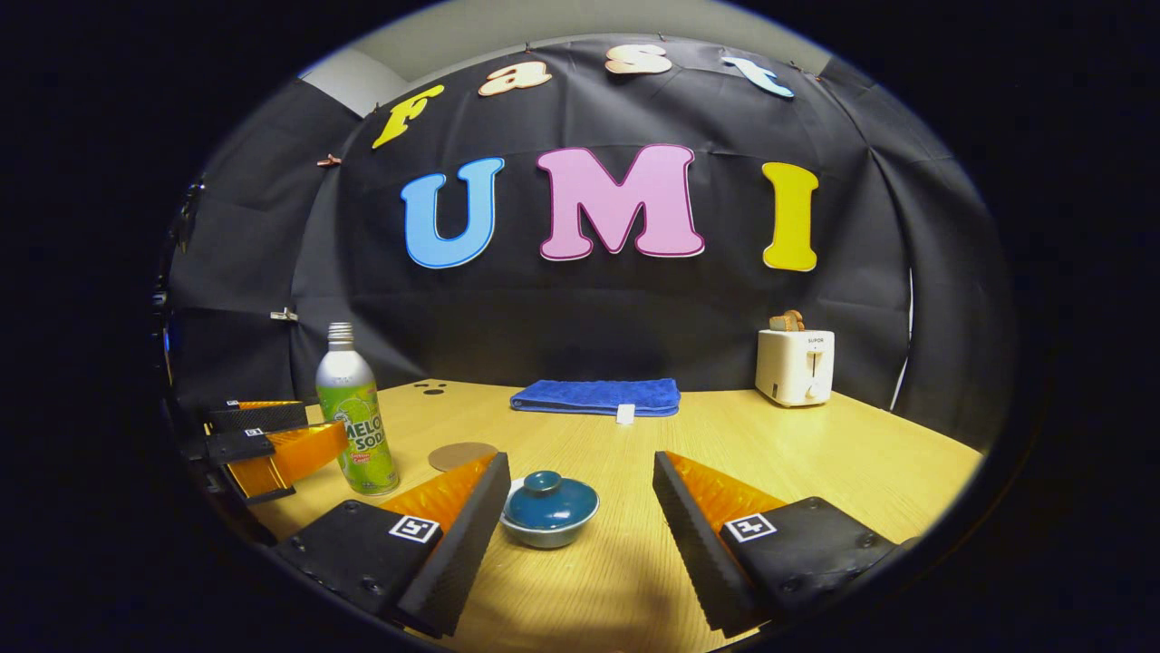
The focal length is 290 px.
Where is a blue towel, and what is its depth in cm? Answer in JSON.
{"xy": [594, 397], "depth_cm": 61.6}
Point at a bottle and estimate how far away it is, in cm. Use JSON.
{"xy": [344, 379], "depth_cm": 19.7}
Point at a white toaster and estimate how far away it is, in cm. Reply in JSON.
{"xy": [795, 352], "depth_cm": 45.7}
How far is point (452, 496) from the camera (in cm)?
9.4
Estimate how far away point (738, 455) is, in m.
0.323
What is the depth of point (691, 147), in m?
0.544
